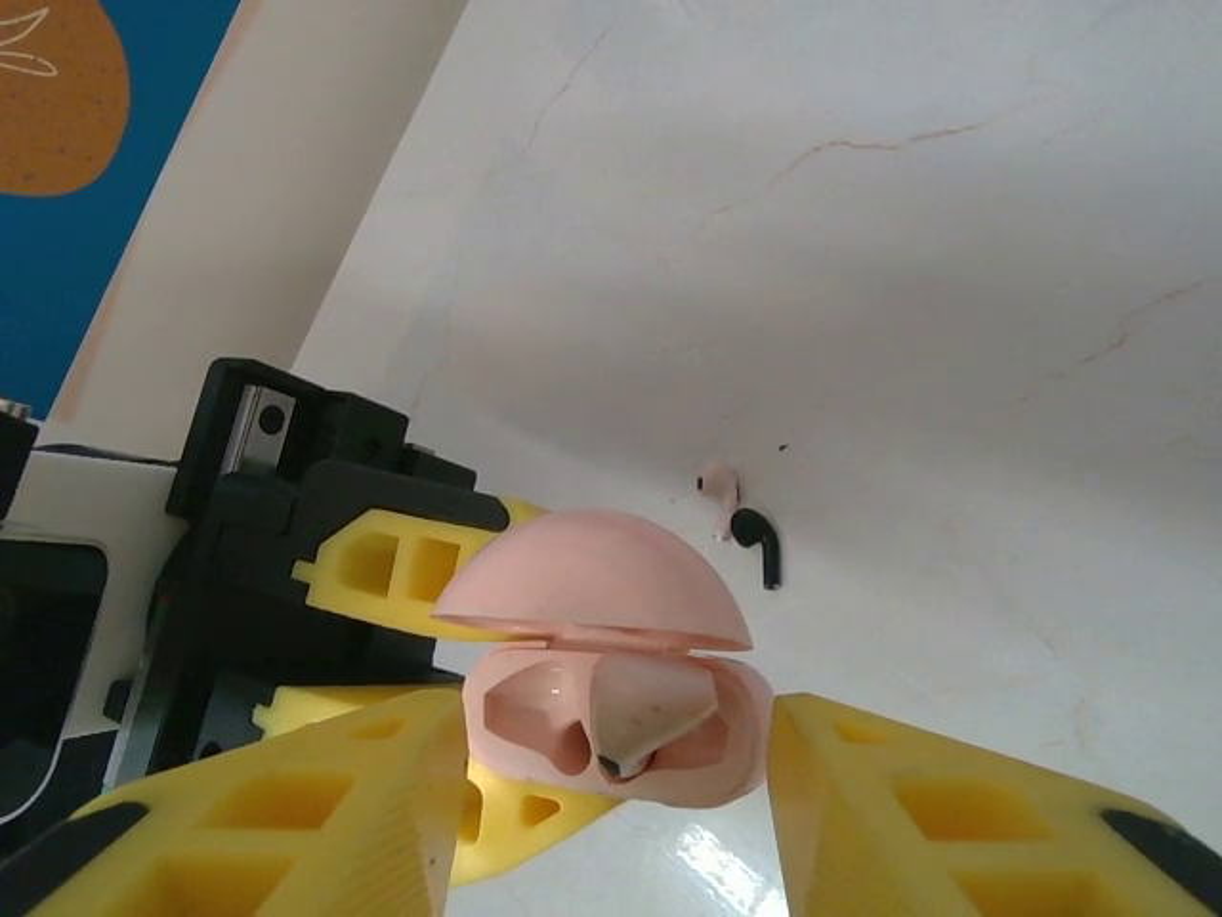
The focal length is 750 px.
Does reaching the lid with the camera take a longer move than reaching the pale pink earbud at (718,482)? no
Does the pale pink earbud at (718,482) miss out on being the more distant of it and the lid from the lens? no
